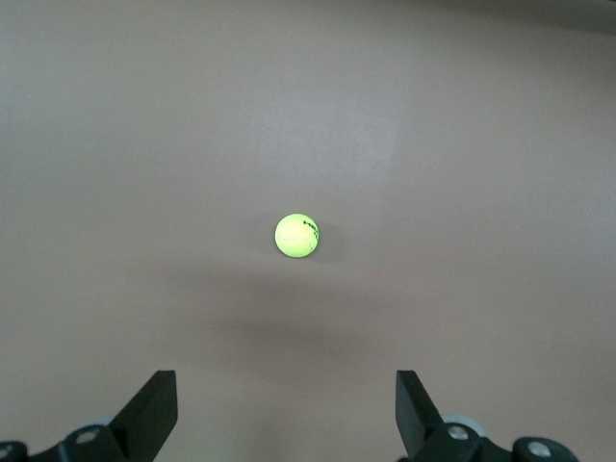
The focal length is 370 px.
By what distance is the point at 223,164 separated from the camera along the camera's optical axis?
0.589 metres

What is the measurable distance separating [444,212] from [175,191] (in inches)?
16.92

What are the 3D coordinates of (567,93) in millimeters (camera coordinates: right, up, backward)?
(399, 220, -575)

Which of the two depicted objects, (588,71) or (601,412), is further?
(601,412)

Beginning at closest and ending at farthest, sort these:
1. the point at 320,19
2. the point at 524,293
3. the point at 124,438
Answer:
the point at 124,438
the point at 320,19
the point at 524,293

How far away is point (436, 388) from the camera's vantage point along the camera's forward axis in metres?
0.625

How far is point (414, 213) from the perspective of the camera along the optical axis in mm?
595

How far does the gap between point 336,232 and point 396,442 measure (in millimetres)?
377

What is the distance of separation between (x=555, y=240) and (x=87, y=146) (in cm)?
76.6

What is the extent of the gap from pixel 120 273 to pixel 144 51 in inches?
13.91

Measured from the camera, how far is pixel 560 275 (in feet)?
1.985

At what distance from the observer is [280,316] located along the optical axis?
2.017 ft

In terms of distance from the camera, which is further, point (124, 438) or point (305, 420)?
point (305, 420)

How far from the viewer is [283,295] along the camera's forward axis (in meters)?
0.611

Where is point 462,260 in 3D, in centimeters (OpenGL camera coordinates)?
(24.5, -4.1, -60.3)

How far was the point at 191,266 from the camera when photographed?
60.6 centimetres

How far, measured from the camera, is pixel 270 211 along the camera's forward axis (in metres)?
0.597

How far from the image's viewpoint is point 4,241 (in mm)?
603

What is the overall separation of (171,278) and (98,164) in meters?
0.216

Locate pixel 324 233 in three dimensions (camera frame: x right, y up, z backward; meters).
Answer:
(0.022, 0.003, -0.601)

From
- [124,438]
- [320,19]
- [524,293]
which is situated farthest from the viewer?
[524,293]

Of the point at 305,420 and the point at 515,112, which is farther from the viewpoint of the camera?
the point at 305,420

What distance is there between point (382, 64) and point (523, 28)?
0.221 metres
